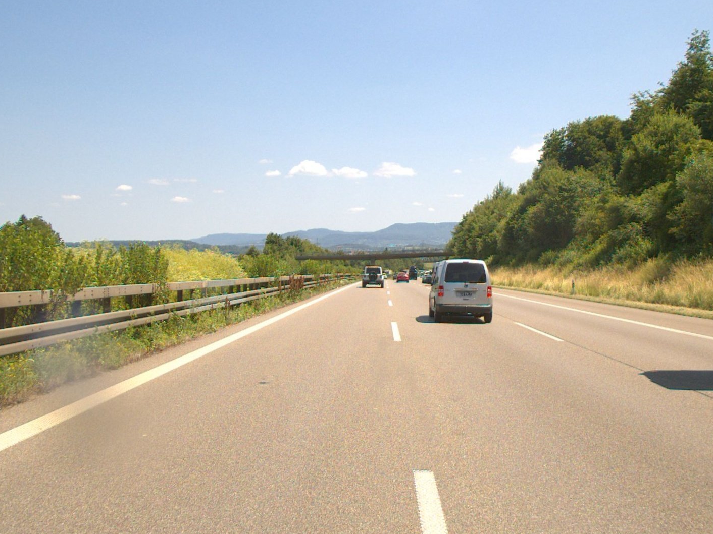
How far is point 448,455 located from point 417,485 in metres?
0.96

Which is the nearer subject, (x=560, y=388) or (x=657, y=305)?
(x=560, y=388)

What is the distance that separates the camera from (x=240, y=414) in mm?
8599

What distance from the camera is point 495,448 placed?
6987mm

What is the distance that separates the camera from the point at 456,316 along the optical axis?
76.5 feet

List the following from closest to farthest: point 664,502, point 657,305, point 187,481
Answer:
point 664,502 < point 187,481 < point 657,305

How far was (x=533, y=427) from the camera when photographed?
7.96m

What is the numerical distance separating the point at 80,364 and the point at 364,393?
3892mm

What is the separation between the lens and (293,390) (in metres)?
10.3

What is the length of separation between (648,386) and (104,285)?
927cm

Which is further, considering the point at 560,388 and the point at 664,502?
the point at 560,388

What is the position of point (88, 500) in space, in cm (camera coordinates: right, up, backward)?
(-176, -146, -542)

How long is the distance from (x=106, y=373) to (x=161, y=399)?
2.46 m

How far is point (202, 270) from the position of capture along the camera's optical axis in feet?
80.3

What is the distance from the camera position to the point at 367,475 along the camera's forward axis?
6042 mm

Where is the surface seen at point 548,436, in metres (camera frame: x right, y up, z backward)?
(1.77, -1.50, -7.48)

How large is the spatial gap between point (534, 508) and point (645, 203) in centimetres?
5250

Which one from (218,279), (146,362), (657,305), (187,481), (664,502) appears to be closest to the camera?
(664,502)

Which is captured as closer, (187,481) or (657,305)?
(187,481)

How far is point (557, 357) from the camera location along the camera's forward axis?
1443 cm

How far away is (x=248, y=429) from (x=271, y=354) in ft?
22.4

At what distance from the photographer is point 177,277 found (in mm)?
20339

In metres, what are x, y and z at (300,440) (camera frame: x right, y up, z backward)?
(-0.50, -1.47, -7.27)
